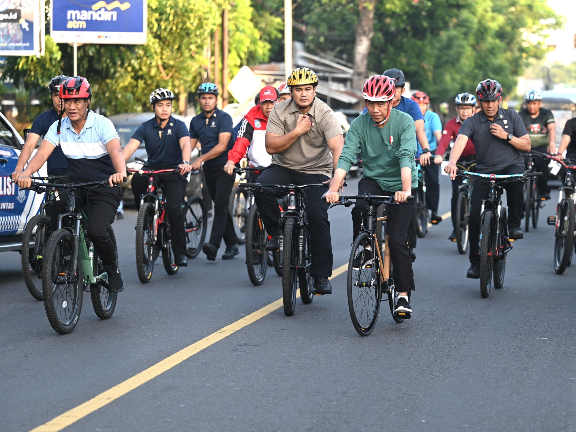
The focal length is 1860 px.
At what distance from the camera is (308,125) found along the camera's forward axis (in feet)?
50.1

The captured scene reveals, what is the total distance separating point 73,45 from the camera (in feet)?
137

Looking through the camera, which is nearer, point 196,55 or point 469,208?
point 469,208

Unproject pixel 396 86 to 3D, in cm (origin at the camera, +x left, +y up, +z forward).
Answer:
(-113, 135, 1952)

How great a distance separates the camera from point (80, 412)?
9.97 m

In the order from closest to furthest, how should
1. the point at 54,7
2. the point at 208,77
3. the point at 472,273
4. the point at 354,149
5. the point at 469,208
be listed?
the point at 354,149 → the point at 472,273 → the point at 469,208 → the point at 54,7 → the point at 208,77

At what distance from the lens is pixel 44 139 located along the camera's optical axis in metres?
14.5

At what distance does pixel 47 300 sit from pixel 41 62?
2844 centimetres

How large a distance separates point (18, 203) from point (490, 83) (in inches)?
192

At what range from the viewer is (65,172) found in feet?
56.1

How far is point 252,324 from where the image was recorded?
14555 millimetres

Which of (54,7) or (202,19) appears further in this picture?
(202,19)

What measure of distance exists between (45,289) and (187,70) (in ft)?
122

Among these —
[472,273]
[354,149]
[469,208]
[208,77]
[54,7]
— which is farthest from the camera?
[208,77]

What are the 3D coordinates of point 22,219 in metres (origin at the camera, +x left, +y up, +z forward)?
(2.67, -0.04, 18.70)

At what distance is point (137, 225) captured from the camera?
60.1ft

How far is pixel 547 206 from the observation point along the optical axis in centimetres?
3587

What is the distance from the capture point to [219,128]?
70.0 ft

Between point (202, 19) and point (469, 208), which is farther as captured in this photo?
point (202, 19)

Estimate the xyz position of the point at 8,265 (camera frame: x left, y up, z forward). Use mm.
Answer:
(3219, -569, 21469)

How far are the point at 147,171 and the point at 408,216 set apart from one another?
557 centimetres

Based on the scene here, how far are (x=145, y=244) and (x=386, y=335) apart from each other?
575cm

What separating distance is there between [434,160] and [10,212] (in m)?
5.68
